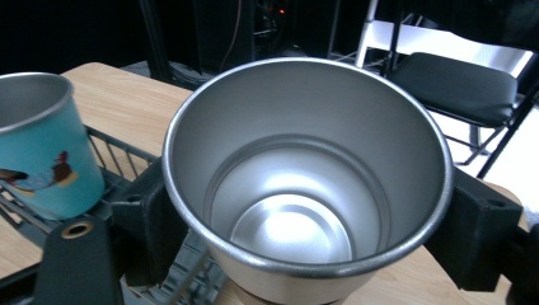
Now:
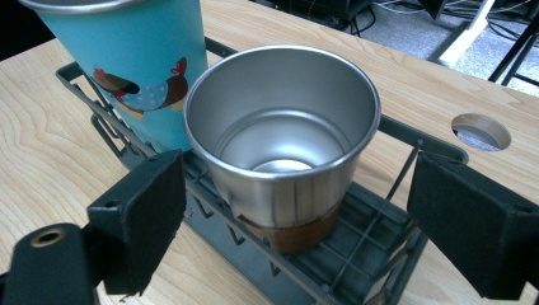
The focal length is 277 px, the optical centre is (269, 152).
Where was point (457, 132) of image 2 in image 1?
hidden
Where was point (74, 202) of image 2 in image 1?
out of view
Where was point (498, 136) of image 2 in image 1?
hidden
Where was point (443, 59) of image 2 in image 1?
hidden
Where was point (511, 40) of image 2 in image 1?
hidden
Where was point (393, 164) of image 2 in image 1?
hidden
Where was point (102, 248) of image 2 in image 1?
on the gripper
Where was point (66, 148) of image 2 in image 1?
out of view
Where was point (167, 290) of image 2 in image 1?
out of view
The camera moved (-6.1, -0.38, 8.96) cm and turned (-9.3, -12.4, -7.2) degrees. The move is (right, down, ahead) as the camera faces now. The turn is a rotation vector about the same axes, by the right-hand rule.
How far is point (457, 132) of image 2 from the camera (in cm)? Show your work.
Match in image 1: hidden, so can't triangulate
Depth ≈ 28.6 cm
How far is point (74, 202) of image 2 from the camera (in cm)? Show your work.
Match in image 1: out of view, so can't triangulate
Depth ≈ 23.8 cm
